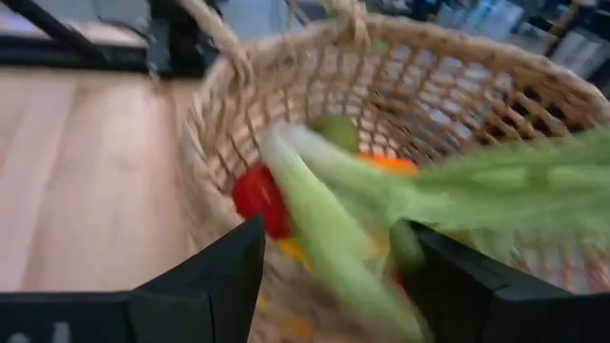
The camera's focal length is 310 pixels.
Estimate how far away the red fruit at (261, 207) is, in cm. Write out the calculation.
Actual size ≈ 6.7 cm
Endpoints: (244, 173), (277, 238)
Apparent size = √((277 - 244)² + (238 - 173)²) = 73 px
Depth = focal length × actual size / apparent size = 310 × 6.7 / 73 = 28.5 cm
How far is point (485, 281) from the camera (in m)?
0.06
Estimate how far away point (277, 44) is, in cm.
23.2
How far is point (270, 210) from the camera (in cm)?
27.2
